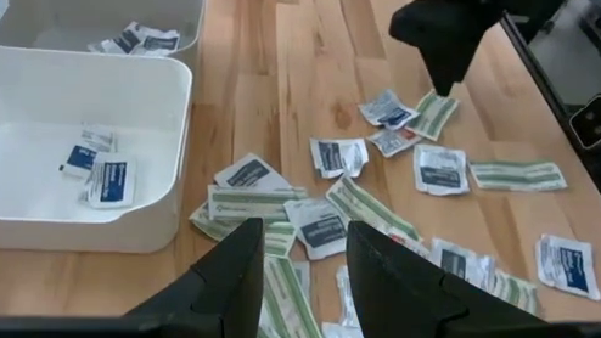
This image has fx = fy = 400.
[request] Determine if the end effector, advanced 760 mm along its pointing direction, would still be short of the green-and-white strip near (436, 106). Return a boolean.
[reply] False
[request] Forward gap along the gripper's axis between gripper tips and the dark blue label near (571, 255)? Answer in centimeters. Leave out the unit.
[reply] 19.4
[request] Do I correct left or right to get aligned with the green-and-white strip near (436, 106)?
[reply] right
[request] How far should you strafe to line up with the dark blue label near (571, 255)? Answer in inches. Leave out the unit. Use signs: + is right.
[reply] 9.5
